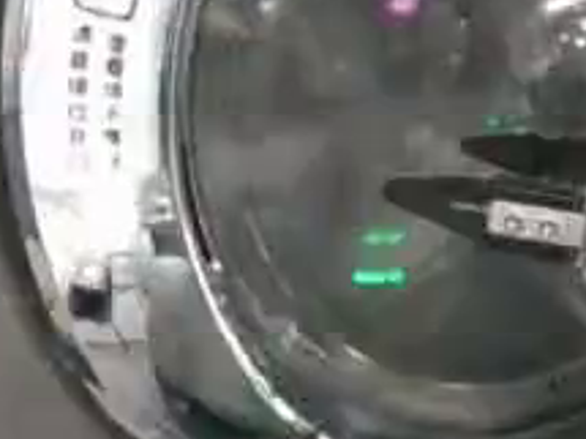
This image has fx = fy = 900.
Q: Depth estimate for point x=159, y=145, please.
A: 438 mm
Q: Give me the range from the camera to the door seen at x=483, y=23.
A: 495 mm
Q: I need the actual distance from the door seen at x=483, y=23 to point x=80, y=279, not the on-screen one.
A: 250 mm
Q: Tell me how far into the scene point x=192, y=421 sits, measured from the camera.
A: 465 mm
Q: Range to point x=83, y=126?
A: 436 mm
